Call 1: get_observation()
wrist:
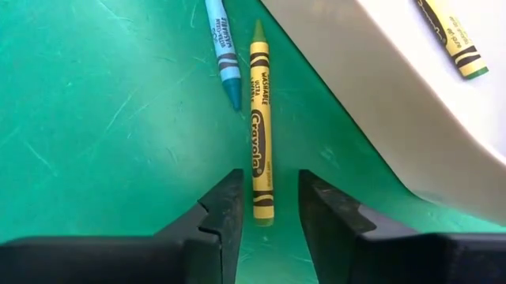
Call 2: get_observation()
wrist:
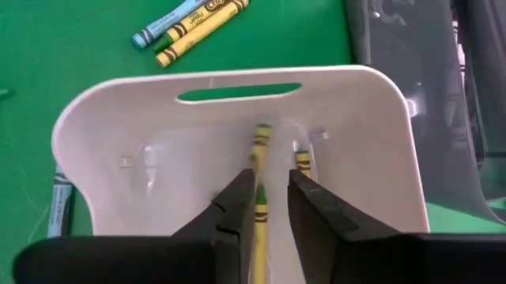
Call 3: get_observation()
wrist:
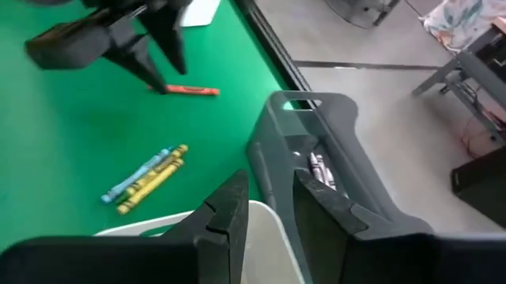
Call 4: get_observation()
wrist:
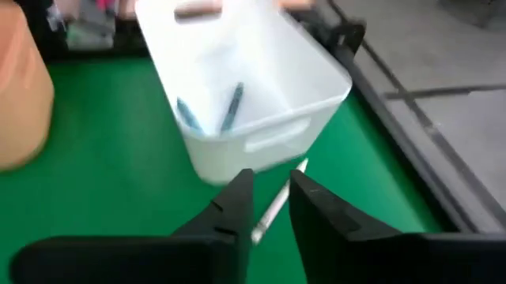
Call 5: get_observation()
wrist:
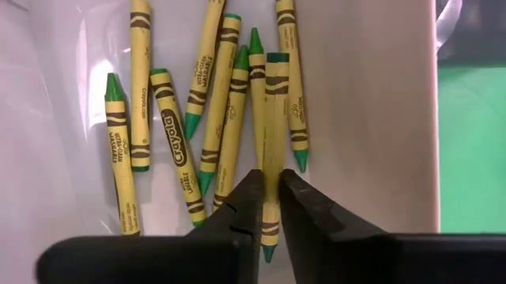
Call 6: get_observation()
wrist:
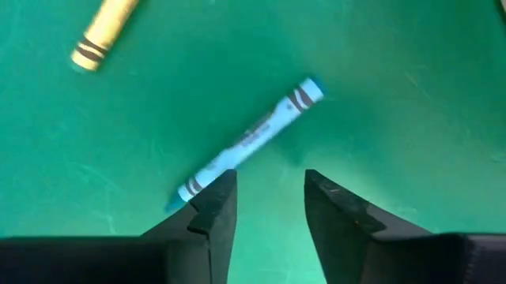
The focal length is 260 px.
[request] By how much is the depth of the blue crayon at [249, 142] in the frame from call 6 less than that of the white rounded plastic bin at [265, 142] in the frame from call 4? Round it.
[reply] 3 inches
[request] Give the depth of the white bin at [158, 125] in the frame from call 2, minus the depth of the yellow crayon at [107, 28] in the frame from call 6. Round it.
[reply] 2 inches
